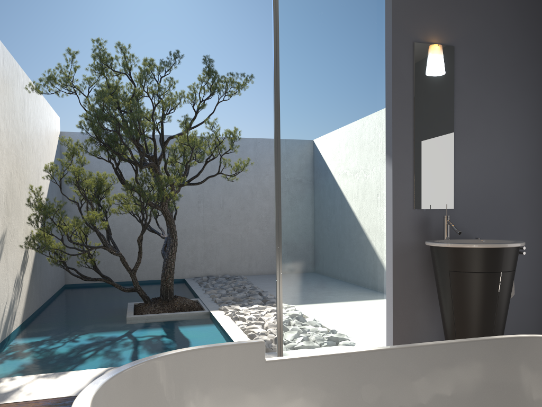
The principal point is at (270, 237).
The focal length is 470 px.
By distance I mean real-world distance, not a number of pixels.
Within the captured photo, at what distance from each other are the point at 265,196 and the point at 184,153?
433cm

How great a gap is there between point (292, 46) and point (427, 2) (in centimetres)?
113

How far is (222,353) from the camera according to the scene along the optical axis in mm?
1658

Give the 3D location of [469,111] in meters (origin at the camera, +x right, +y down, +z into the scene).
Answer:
(1.58, -1.00, 3.74)

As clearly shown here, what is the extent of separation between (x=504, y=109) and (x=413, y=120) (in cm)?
85

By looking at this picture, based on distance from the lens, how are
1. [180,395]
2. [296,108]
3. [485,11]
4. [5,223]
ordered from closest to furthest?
[180,395] → [296,108] → [485,11] → [5,223]

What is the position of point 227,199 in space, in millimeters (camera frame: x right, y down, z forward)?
(-865, -751, 9273)

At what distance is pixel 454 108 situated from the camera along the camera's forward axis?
3.70 metres

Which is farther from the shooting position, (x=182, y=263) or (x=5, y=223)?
(x=182, y=263)

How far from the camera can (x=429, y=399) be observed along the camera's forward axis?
74.3 inches

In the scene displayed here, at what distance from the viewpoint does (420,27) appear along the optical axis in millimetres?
3588

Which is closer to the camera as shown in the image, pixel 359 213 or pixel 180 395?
pixel 180 395

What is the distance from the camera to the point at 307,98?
3.48 m

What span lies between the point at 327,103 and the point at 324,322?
1.66 metres

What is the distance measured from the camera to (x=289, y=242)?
3487 millimetres

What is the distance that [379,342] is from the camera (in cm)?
372

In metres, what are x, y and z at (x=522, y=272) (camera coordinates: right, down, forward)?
(2.11, 0.30, 3.94)

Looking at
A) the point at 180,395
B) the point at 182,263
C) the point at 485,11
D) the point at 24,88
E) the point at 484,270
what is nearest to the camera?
the point at 180,395

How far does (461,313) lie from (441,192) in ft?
3.32

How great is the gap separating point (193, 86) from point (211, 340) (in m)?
3.04

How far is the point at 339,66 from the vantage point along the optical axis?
3.54 metres

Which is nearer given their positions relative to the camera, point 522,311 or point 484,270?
point 484,270

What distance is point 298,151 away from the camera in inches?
137
